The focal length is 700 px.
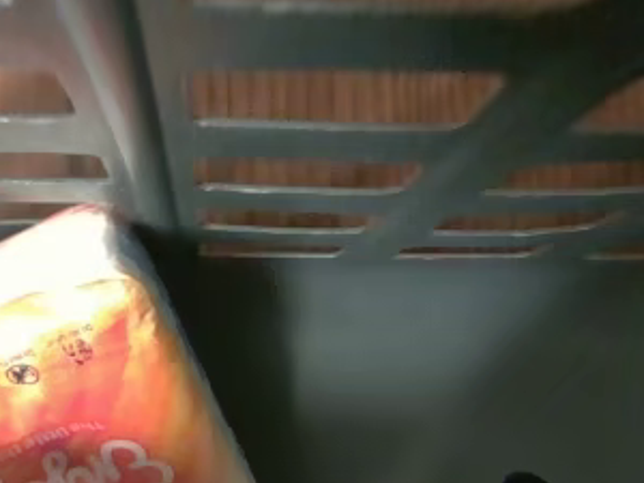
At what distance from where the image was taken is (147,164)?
3.22 inches

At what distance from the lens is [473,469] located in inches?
6.22

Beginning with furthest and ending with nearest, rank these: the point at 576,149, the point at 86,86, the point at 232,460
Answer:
the point at 232,460 > the point at 576,149 > the point at 86,86

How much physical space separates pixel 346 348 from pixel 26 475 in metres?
0.076

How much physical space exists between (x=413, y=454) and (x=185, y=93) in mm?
114

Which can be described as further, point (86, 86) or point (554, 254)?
point (554, 254)

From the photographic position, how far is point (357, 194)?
0.318 ft

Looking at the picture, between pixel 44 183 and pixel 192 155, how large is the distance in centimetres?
2.3

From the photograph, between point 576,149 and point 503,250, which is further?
point 503,250

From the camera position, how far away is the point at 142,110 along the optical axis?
6.6cm

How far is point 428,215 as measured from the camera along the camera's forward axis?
0.364ft

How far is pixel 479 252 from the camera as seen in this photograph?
14.2 cm

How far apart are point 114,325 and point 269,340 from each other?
6.4cm

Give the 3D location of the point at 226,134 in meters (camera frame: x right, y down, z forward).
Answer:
(-0.010, -0.011, 0.074)

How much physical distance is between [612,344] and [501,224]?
63 mm

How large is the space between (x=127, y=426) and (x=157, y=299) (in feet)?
0.065

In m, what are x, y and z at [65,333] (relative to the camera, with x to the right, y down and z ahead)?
(-0.035, 0.013, 0.090)

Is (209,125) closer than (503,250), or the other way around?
(209,125)

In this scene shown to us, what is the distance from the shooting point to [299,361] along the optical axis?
154 millimetres

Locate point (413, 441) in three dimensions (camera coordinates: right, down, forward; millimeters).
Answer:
(19, 44, 156)

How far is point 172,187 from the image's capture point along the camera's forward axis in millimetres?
91

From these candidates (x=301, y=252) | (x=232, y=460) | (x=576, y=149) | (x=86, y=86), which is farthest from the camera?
(x=301, y=252)

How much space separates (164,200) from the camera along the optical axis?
98 mm
